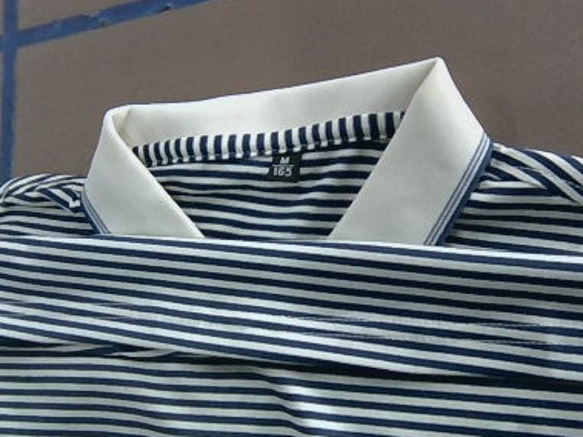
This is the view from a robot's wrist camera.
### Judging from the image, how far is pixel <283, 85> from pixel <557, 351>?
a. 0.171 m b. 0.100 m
a. 0.171 m

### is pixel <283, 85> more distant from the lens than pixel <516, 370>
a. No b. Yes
b. Yes

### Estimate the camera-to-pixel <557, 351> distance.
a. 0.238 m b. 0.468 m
a. 0.238 m

